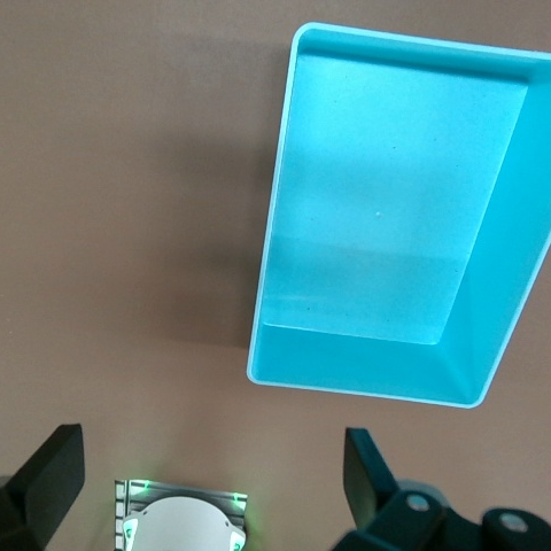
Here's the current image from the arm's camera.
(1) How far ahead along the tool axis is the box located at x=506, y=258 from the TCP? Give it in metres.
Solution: Roughly 0.271 m.
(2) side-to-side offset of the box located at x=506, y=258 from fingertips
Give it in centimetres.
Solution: Right by 26.6 cm.
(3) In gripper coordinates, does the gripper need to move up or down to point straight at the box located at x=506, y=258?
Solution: Up.
